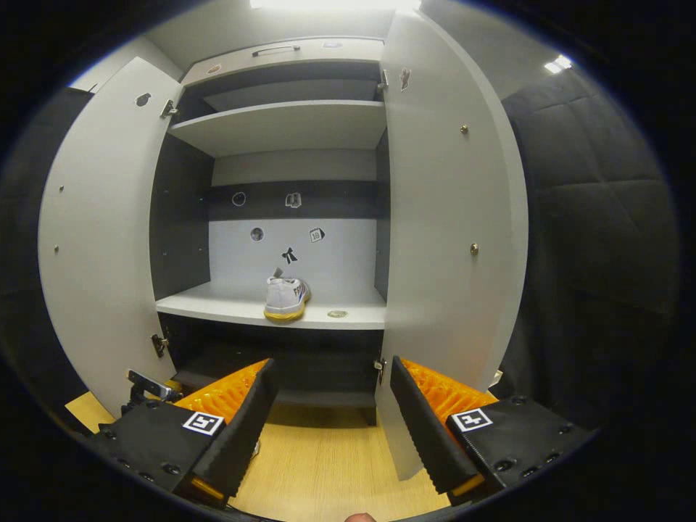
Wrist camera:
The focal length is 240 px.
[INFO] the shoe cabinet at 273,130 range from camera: 408 millimeters
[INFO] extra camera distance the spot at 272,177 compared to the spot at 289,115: 186 millimeters
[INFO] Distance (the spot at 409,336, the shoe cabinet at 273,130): 506 millimeters
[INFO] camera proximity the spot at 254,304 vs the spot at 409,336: the spot at 409,336
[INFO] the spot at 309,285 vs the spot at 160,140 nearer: the spot at 160,140
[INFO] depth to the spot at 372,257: 582 millimeters
